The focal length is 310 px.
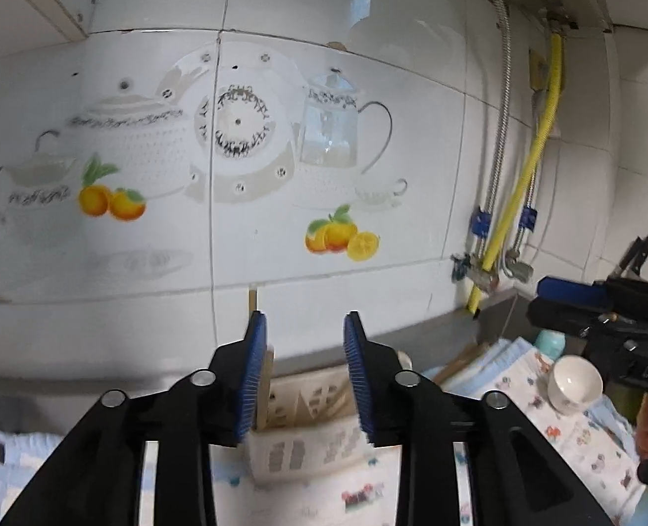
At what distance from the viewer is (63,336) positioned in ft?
0.756

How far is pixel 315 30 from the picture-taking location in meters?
0.236

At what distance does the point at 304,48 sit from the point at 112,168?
21.0cm

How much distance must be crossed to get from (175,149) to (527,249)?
0.706 m

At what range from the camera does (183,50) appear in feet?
0.632

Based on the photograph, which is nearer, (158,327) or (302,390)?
(158,327)

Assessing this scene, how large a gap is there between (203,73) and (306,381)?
31.7 centimetres

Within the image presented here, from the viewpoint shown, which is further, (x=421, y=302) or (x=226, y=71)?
(x=421, y=302)

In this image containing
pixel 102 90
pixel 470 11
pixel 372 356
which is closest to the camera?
pixel 372 356

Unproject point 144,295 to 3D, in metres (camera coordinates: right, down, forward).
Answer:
(-0.175, 0.035, 0.262)

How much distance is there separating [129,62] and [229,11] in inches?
3.91

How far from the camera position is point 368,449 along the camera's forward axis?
1.069 ft

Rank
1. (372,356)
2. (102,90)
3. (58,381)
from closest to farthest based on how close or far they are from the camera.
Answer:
(372,356) → (102,90) → (58,381)

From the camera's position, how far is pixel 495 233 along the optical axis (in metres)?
0.481

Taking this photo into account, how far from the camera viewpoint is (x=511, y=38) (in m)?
0.360

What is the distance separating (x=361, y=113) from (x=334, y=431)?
32.4 cm

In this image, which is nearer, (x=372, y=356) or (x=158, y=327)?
(x=372, y=356)

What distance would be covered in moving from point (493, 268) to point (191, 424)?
0.596 m

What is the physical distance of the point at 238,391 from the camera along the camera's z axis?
0.081 m

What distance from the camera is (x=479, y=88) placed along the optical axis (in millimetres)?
361

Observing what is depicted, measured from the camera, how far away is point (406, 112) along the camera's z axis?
1.045ft

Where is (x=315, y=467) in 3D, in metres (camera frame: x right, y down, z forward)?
(-0.006, 0.237, 0.297)

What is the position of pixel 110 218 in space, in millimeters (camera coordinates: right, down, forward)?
(-188, -36, 221)
